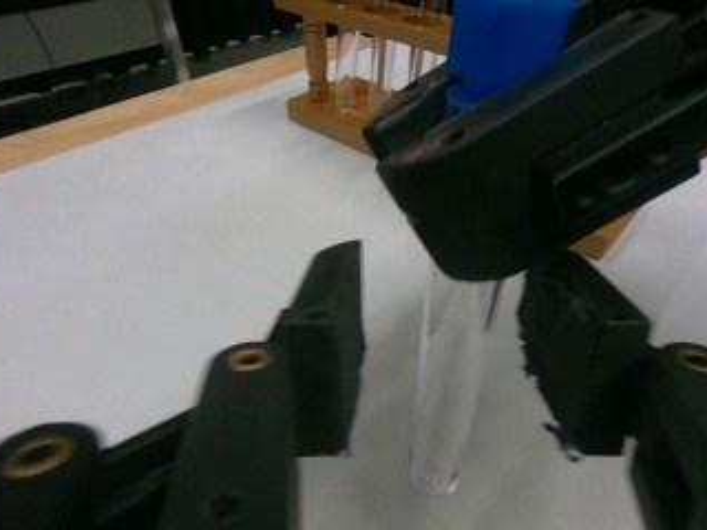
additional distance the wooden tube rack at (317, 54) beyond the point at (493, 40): 0.26 m.
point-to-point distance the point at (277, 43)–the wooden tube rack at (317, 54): 2.22 m.
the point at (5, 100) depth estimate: 1.82 m.
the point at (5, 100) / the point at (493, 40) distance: 2.23 m.
